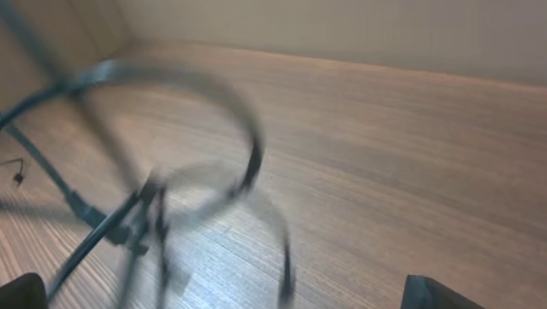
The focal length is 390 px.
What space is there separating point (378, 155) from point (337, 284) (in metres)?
0.187

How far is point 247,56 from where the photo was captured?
2.677 feet

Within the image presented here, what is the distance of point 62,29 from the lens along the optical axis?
93.9 centimetres

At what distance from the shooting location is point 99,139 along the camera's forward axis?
73.6cm

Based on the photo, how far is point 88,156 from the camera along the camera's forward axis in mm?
703

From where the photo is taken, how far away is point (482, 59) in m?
0.579

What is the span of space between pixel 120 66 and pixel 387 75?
67.0 centimetres

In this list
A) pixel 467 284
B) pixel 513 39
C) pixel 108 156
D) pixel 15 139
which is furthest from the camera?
pixel 15 139

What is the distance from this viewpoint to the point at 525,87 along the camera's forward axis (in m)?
0.546

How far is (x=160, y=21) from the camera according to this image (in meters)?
0.974

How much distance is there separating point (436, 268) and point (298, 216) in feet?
0.517

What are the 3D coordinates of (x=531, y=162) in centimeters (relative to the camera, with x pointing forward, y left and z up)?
(46.1, -28.1, -0.9)

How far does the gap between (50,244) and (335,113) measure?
47.6 centimetres

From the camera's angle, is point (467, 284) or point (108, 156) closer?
point (467, 284)

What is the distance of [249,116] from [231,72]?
0.171m

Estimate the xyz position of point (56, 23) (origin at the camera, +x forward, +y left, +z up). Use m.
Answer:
(0.923, 0.545, 0.329)

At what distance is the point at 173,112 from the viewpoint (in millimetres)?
737

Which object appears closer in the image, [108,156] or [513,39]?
[513,39]

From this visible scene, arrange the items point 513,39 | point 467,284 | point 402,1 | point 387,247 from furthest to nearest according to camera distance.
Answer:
point 402,1, point 513,39, point 387,247, point 467,284

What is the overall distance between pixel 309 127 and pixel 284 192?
127 mm

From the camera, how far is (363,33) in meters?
0.660

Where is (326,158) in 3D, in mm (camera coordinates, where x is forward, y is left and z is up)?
(545, -70, -5)

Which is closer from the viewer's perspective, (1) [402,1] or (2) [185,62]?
(1) [402,1]
